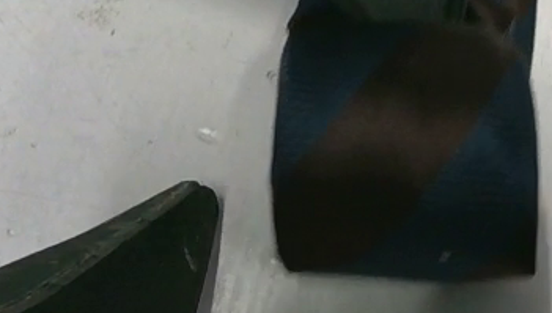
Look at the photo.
> Depth-wise, the spot at (430, 214) or the spot at (40, 115): which comes first? Use a full sentence.
Comparing the spot at (430, 214) and the spot at (40, 115), the smaller distance from the camera belongs to the spot at (430, 214).
> How much distance separates the camera from the spot at (230, 73)? Answer in cm. Use a full sentence.
The camera is separated from the spot at (230, 73) by 17.2 cm.
> How far does the spot at (420, 82) lie from the point of view of this shot? Answer in cm. Use a full sentence.
The spot at (420, 82) has a depth from the camera of 13.3 cm.
> What's the straight distance from the spot at (230, 73) over to the spot at (375, 310)? Answer in cm. Use a full sentence.
The distance of the spot at (230, 73) from the spot at (375, 310) is about 6.7 cm.
